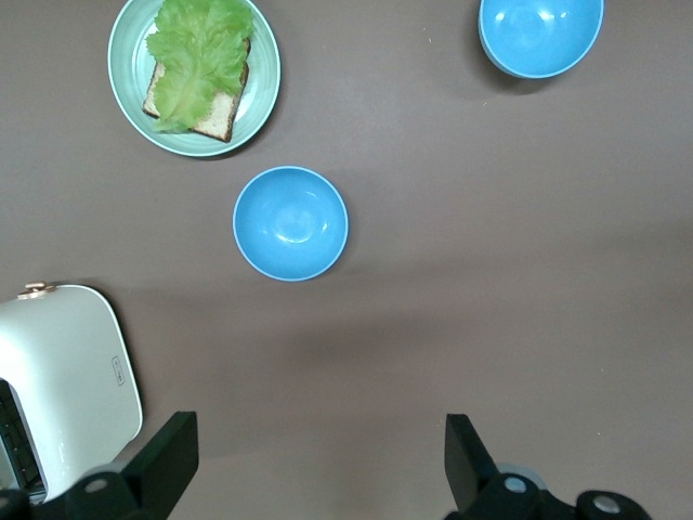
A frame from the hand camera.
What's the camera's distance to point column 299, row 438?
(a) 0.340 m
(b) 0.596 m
b
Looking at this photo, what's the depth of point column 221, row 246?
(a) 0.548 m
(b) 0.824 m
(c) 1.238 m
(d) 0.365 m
a
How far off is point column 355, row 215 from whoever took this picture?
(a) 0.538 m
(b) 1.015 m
a
